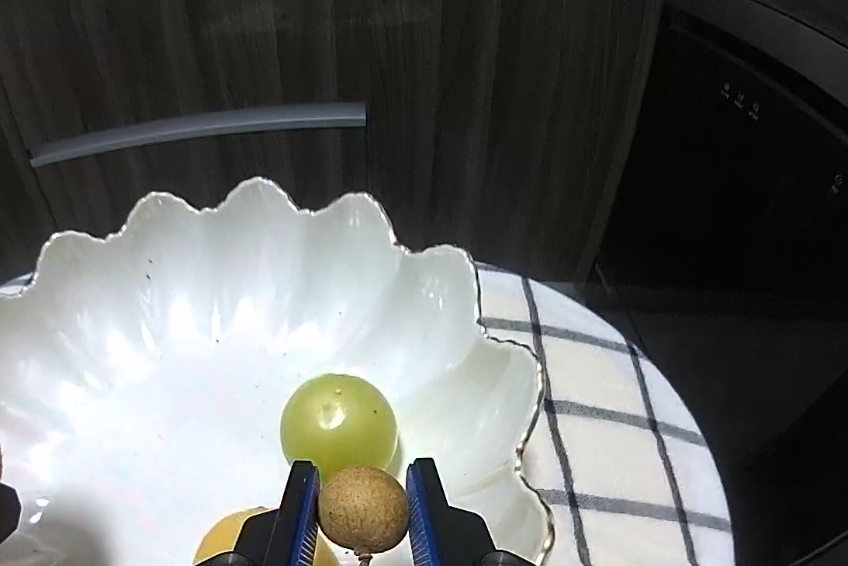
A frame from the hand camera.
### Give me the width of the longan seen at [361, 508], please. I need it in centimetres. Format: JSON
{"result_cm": 2.1}

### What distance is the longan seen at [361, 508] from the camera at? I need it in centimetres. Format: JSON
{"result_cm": 10.5}

